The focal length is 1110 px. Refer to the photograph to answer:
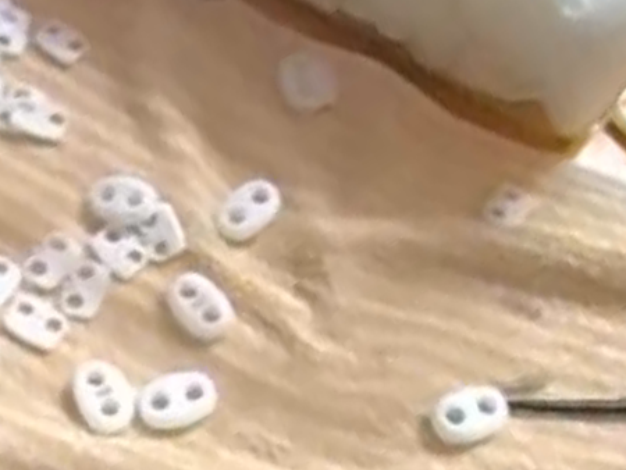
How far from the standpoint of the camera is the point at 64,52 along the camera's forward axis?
38.0cm

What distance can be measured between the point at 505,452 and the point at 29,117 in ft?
0.608

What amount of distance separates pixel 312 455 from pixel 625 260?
0.114 meters

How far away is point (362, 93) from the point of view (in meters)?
0.382

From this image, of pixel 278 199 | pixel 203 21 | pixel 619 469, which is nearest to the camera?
pixel 619 469

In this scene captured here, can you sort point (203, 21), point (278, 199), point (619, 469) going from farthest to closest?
point (203, 21) → point (278, 199) → point (619, 469)

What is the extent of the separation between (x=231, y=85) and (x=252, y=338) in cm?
9.3

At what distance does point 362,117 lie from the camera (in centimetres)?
37.8

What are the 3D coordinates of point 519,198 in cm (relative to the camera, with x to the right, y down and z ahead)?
(6.8, -1.2, 37.0)

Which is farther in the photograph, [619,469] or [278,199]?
[278,199]

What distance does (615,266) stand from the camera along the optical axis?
350 millimetres

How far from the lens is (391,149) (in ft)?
1.216

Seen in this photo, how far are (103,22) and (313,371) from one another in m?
0.148

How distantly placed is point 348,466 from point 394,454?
0.015m

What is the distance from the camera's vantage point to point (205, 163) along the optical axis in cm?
36.1

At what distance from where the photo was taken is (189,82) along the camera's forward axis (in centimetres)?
38.0

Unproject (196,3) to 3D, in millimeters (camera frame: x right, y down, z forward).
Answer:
(-42, -83, 397)

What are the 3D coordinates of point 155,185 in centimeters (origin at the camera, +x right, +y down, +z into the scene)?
(-5.0, -1.6, 35.2)

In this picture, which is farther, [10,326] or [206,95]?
[206,95]

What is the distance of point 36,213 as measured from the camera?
351 millimetres

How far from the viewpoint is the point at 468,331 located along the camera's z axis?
0.345 metres

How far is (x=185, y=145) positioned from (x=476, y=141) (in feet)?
0.320

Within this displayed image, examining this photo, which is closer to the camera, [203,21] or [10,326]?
[10,326]
